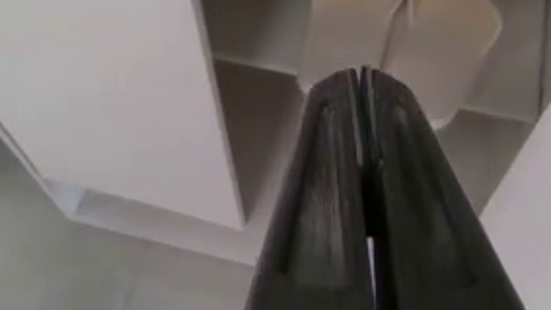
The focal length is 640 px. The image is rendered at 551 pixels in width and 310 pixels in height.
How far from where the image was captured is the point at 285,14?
1.959 feet

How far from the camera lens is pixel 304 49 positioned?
57.7 centimetres

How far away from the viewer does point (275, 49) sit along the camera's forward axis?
58.6 centimetres

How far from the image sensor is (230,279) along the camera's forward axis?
916mm

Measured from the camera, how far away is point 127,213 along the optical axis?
3.078ft

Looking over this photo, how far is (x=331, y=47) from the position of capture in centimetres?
57.0

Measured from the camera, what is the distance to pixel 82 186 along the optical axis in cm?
86.5

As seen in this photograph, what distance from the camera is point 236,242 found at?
2.947 ft
